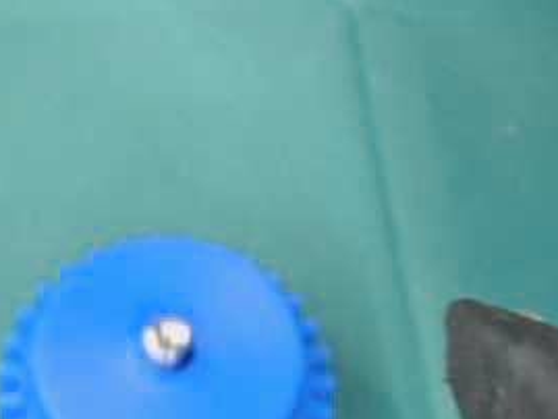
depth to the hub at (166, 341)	35.2 centimetres.
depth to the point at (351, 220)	43.4 centimetres.
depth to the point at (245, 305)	36.8 centimetres.
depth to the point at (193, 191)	43.4 centimetres.
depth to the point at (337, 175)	44.4 centimetres.
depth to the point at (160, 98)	45.5 centimetres.
